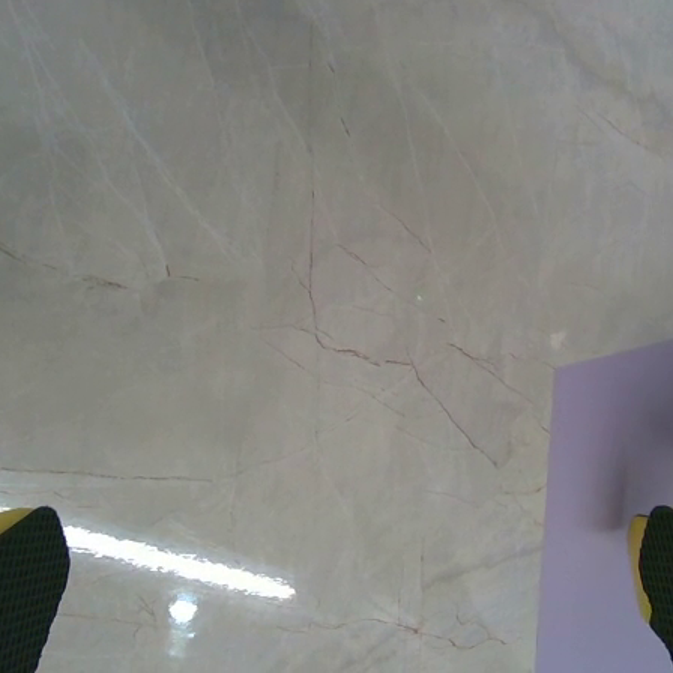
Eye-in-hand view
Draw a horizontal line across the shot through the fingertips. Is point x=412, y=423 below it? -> No.
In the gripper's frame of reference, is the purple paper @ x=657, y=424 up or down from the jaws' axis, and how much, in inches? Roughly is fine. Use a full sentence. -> The up/down move of the end effector in its own frame that lines it up with the purple paper @ x=657, y=424 is 3 in down.
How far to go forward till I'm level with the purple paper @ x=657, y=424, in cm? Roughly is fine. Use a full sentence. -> The approach depth from the fingertips to the purple paper @ x=657, y=424 is about 15 cm.
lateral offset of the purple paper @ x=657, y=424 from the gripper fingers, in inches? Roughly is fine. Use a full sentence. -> In the left-right direction, the purple paper @ x=657, y=424 is displaced from the claw by 5 in to the right.
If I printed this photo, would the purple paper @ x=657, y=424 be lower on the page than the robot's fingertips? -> No.
